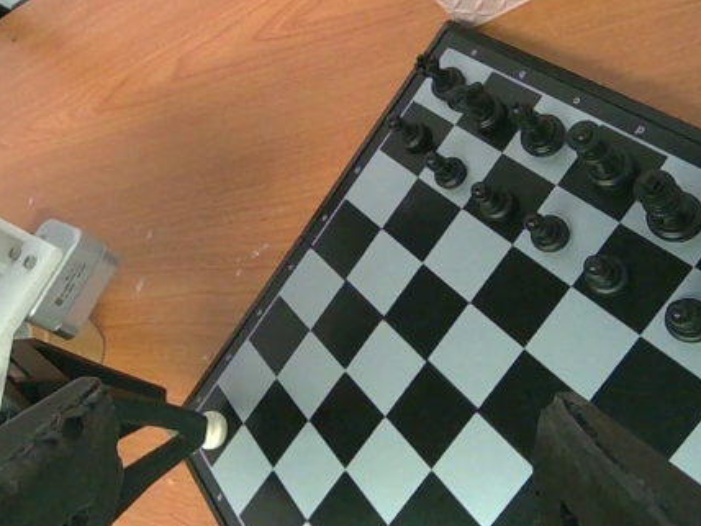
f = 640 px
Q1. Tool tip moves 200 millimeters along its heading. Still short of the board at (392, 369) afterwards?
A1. no

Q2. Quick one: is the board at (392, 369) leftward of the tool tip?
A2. no

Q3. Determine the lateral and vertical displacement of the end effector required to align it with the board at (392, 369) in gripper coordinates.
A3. right 28 millimeters / down 135 millimeters

